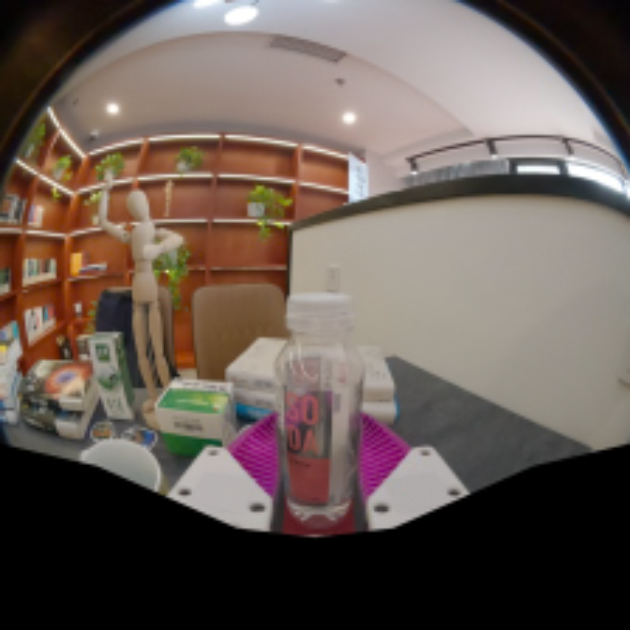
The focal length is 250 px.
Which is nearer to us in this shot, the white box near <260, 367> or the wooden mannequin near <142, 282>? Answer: The wooden mannequin
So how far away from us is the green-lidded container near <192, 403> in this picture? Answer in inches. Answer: 9.2 inches
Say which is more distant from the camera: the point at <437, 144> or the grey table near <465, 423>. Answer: The point at <437, 144>
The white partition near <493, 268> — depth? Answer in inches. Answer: 14.1 inches
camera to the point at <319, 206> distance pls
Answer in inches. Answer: 97.6 inches
